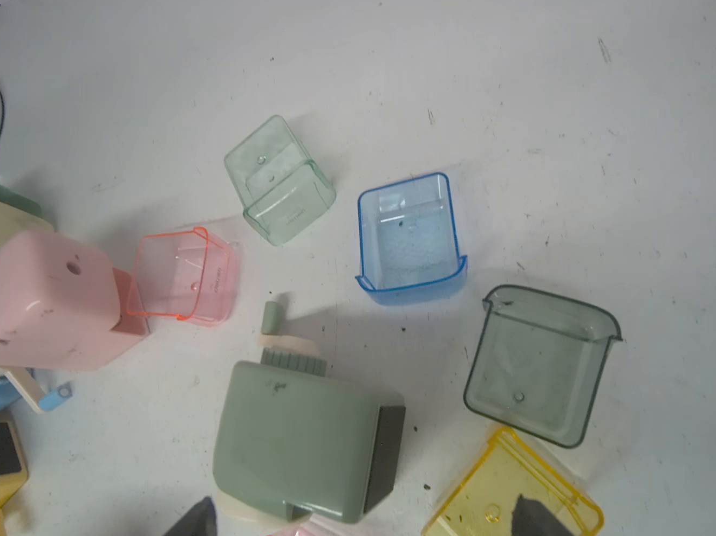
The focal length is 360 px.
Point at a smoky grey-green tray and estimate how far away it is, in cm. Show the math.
Position in the image: (537, 362)
Endpoints: (511, 427), (561, 296)
Size in pixels = √((561 − 511)² + (427 − 296)²) = 140 px
Real size ≈ 6.3 cm
Distance = focal length × real size ÷ size in pixels = 360 × 6.3 ÷ 140 = 16.2 cm
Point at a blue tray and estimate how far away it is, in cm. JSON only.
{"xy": [410, 241], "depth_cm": 21.1}
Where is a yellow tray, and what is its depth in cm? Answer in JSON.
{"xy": [475, 514], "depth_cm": 17.2}
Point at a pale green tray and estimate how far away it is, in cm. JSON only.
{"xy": [279, 181], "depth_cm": 21.3}
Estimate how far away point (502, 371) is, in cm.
18.2
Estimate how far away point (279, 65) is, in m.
0.277
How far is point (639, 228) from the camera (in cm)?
18.0
